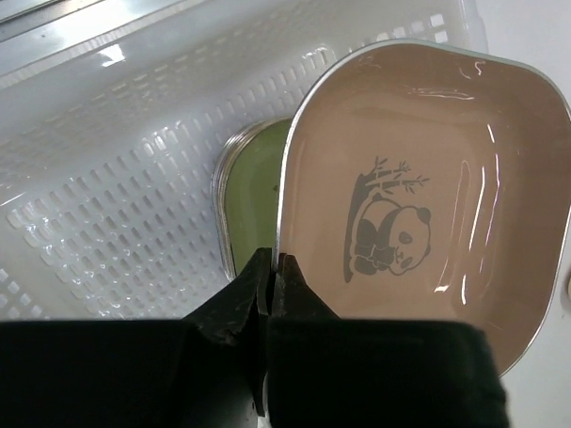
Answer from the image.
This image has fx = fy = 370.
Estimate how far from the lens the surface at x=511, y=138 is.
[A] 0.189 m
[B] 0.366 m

A

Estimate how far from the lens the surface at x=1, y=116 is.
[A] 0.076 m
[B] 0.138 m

B

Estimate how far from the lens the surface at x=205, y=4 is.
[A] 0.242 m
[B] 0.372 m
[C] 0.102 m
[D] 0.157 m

D

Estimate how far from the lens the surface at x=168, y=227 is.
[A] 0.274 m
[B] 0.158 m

A

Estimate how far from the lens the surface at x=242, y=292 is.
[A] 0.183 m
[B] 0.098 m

B

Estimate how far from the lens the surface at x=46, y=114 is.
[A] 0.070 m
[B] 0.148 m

B

